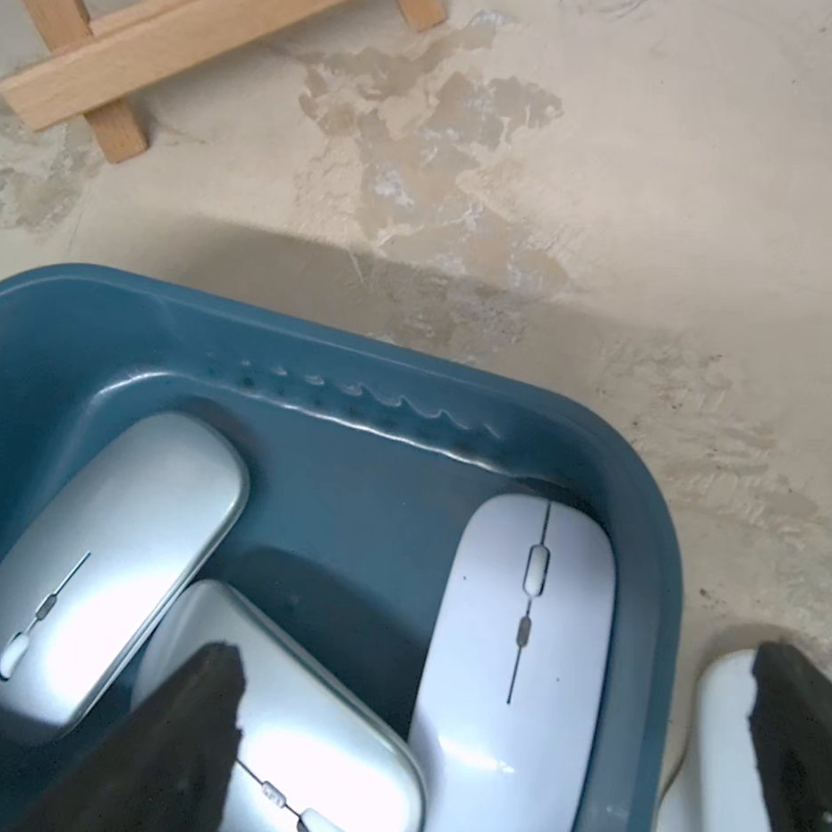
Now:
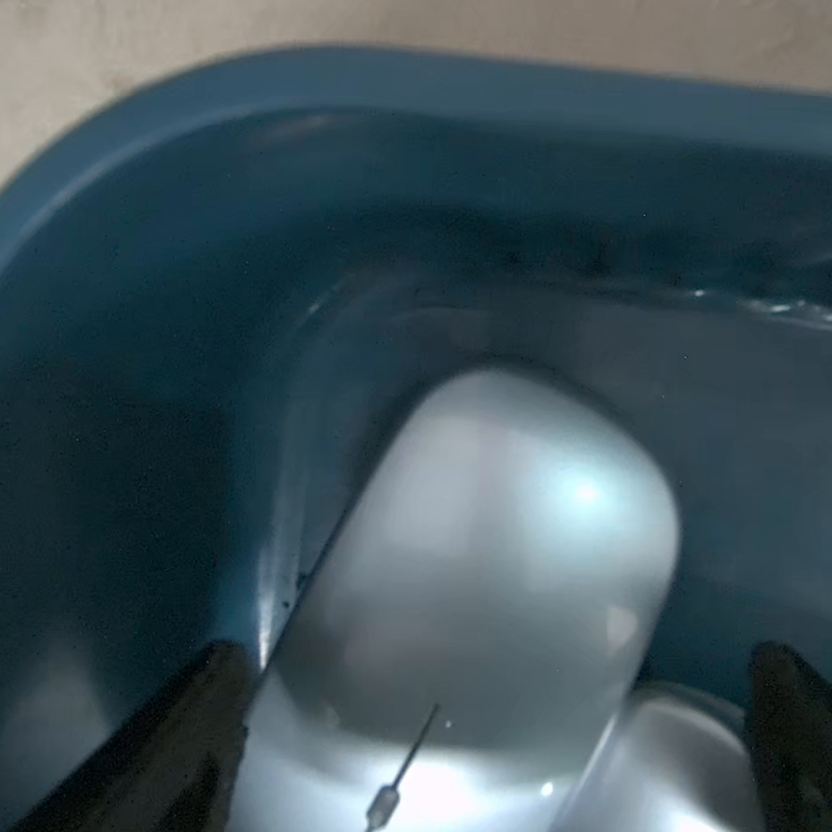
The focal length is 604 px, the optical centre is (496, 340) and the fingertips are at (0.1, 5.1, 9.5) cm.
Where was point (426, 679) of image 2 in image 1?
[87, 541]
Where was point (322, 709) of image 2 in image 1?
[34, 555]
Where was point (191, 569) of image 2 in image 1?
[1, 502]
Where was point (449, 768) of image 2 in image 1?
[79, 588]
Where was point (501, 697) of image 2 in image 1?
[117, 555]
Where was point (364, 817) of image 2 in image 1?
[36, 614]
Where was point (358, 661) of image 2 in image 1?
[58, 532]
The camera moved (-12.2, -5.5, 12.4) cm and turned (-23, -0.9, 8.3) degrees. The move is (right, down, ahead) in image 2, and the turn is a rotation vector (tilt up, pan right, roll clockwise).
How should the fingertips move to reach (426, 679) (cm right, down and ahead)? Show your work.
In image 1: (87, 541)
Lens distortion: small
With the camera's turn undone = (87, 541) rotated by (23, 0.9, -8.3) degrees = (140, 343)
Shift in y = 343 - 679 = -336 px
Pixels from centre = 343 - 340 = 3 px
Depth = (focal length * move down - pixels from centre * move ahead) / shift = (604 * (-5.5) - 3 * 12.4) / (-336) = (-3322 - 37.2) / (-336) = -3359.2 / (-336) = 10.0 cm
Right of the camera ~ -1.2 cm
Down from the camera ~ 5.2 cm
Offset = (right, down, depth) - fingertips = (-1.2, 5.2, 10.0) - (0.1, 5.1, 9.5) = (-1.3, 0.1, 0.5) cm
Between the fingers? yes
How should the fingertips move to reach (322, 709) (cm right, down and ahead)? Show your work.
In image 1: (34, 555)
Lens distortion: small
With the camera's turn undone = (34, 555) rotated by (23, 0.9, -8.3) degrees = (98, 361)
Shift in y = 361 - 709 = -348 px
Pixels from centre = 361 - 340 = 21 px
Depth = (focal length * move down - pixels from centre * move ahead) / shift = (604 * (-5.5) - 21 * 12.4) / (-348) = (-3322 - 260.4) / (-348) = -3582.4 / (-348) = 10.3 cm
Right of the camera ~ -3.0 cm
Down from the camera ~ 5.9 cm
Offset = (right, down, depth) - fingertips = (-3.0, 5.9, 10.3) - (0.1, 5.1, 9.5) = (-3.1, 0.8, 0.8) cm
Between the fingers? maybe
